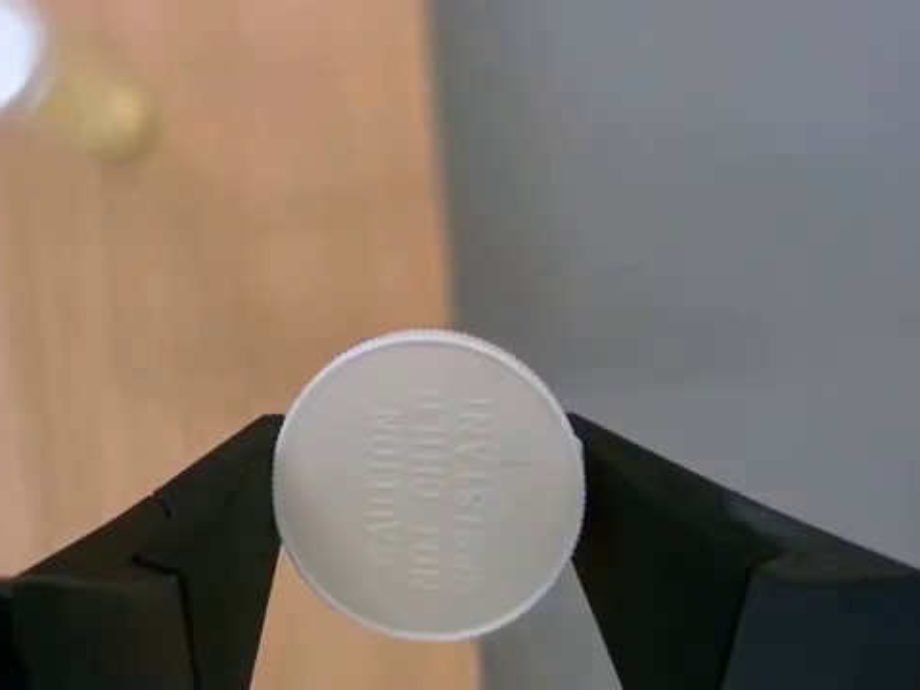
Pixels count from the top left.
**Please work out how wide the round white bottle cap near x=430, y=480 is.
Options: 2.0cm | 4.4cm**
4.4cm

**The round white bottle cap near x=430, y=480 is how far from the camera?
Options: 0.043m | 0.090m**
0.090m

